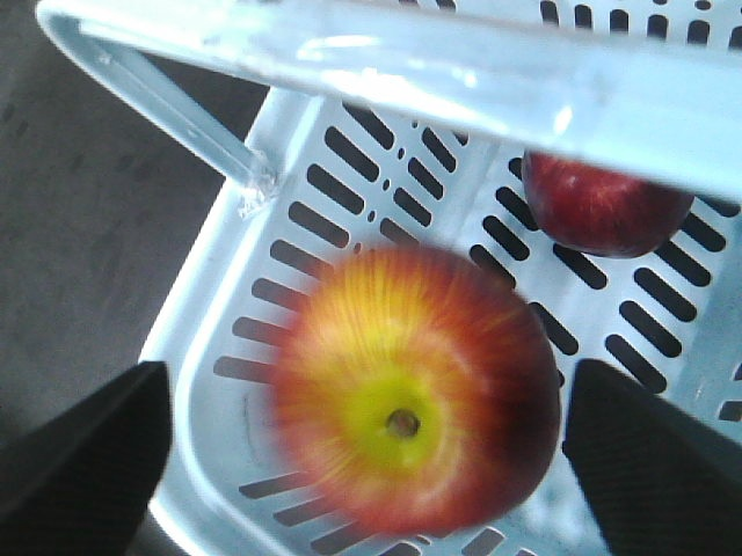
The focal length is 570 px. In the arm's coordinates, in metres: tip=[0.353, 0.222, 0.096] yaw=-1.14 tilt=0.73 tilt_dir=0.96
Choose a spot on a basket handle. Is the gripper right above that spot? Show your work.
Basket handle: at (464, 70)
Spot straight below the gripper: (409, 404)
Error right in the picture ≈ 0.032 m
Error up in the picture ≈ 0.047 m
Picture right, in the arm's axes = (cos(yaw), sin(yaw)) = (cos(-1.14), sin(-1.14)) = (0.418, -0.909)
Picture up, in the arm's axes = (-sin(yaw), cos(yaw)) = (0.909, 0.418)
Move = error right × picture right + error up × picture up = 0.032 × (0.418, -0.909) + 0.047 × (0.909, 0.418) = (0.056, -0.009) m
Target = tip + move = (0.353, 0.222) + (0.056, -0.009) = (0.409, 0.213) m
Distance to move = √(0.056² + (-0.009)²) = 0.057 m
Lined up (within 0.02 m)? 0.057 ≥ 0.02, so no
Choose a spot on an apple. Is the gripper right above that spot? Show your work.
Apple: at (412, 423)
Spot straight below the gripper: (409, 404)
Error right in the picture ≈ -0.001 m
Error up in the picture ≈ -0.004 m
Picture right, in the arm's axes = (cos(yaw), sin(yaw)) = (cos(-1.14), sin(-1.14)) = (0.418, -0.909)
Picture up, in the arm's axes = (-sin(yaw), cos(yaw)) = (0.909, 0.418)
Move = error right × picture right + error up × picture up = -0.001 × (0.418, -0.909) + (-0.004) × (0.909, 0.418) = (-0.004, -0.001) m
Target = tip + move = (0.353, 0.222) + (-0.004, -0.001) = (0.349, 0.221) m
Distance to move = √((-0.004)² + (-0.001)²) = 0.004 m
Lined up (within 0.02 m)? 0.004 < 0.02, so yes
